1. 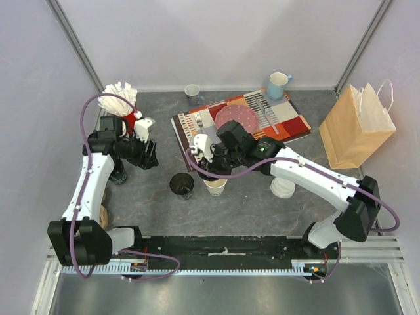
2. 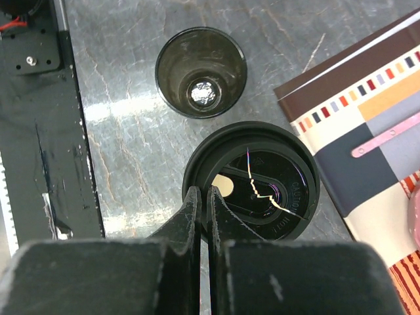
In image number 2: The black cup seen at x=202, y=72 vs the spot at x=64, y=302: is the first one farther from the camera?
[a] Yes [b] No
[a]
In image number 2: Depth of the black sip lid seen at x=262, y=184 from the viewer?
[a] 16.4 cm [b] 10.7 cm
[a]
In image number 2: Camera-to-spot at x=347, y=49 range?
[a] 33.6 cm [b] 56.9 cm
[a]
